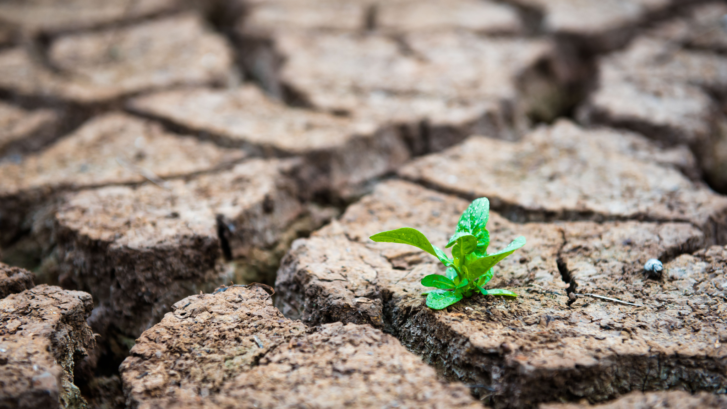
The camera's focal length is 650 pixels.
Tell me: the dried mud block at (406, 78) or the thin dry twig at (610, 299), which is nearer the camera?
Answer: the thin dry twig
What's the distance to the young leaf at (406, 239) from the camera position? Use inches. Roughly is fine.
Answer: approximately 10 inches
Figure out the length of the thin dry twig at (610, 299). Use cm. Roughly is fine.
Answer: approximately 3 centimeters
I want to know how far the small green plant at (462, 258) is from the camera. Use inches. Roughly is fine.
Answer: approximately 10 inches
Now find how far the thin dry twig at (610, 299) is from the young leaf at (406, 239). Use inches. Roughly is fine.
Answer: approximately 3 inches
